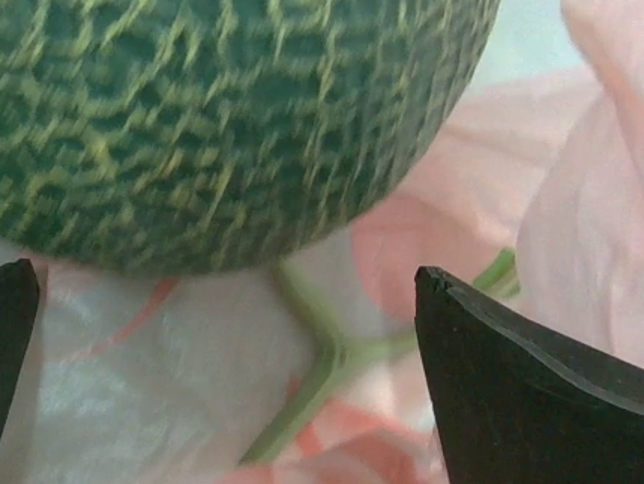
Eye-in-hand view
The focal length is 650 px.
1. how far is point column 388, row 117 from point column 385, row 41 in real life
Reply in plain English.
distance from point column 385, row 41 to point column 388, row 117 is roughly 1.4 cm
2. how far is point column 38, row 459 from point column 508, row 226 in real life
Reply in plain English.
distance from point column 508, row 226 to point column 38, row 459 is roughly 17.2 cm
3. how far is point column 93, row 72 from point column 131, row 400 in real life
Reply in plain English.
distance from point column 131, row 400 to point column 93, row 72 is roughly 11.6 cm
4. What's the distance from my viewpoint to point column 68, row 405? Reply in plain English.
Seen from the camera, point column 68, row 405 lies at a depth of 16.2 cm.
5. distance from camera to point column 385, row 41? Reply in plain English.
The z-distance from the camera to point column 385, row 41 is 9.1 cm.
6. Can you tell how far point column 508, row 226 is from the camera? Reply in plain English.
The distance between the lens and point column 508, row 226 is 24.3 cm.
